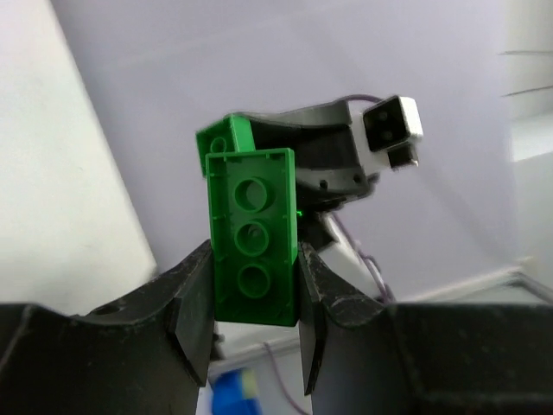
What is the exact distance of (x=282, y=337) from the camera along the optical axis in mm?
931

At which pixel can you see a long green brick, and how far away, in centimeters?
(251,228), 12.5 centimeters

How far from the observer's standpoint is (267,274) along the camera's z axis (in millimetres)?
119

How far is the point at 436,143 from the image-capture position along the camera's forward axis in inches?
33.35

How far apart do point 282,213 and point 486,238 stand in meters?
1.005

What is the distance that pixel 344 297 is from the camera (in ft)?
0.274

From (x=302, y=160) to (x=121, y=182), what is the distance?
1.863 ft

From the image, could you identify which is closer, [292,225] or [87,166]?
[292,225]

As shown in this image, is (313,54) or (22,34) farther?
(313,54)

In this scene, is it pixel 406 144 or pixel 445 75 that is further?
pixel 445 75

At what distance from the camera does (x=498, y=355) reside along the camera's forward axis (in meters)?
0.031

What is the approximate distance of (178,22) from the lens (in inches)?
28.80

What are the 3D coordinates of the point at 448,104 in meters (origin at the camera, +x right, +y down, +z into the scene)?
(0.438, -0.261, 0.824)

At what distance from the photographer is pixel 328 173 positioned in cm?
27.1

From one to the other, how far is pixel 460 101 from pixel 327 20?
1.250 ft

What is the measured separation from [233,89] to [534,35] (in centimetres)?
148.2

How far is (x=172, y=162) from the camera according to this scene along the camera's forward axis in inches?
31.67

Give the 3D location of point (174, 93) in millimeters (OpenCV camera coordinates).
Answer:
(-218, -265, 767)
